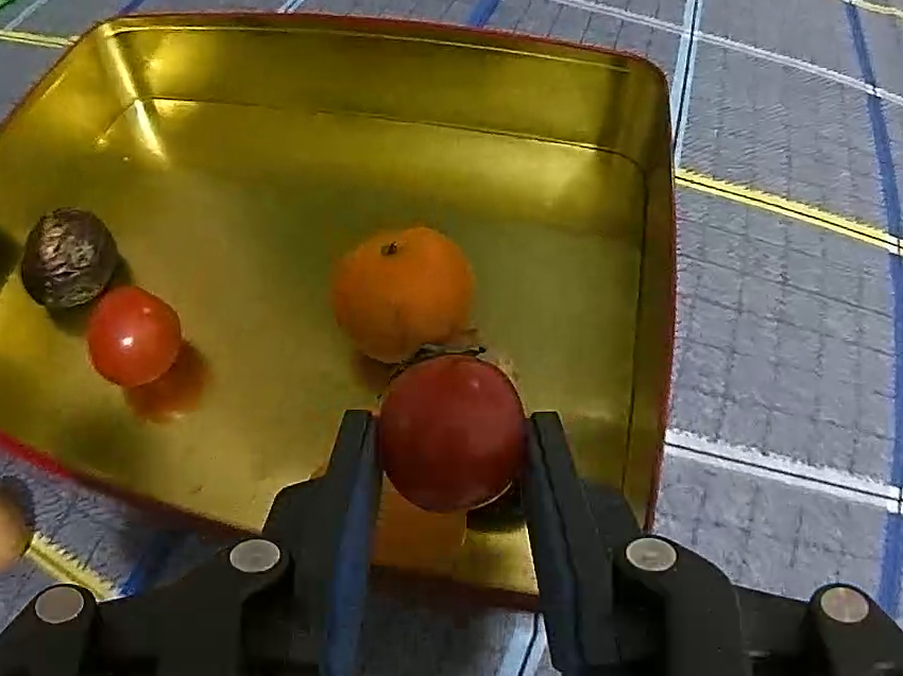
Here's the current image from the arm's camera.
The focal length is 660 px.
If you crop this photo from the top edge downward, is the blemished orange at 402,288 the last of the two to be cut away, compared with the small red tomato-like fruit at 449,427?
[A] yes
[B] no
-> B
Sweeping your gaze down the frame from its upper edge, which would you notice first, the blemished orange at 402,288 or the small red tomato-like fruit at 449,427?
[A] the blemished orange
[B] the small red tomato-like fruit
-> A
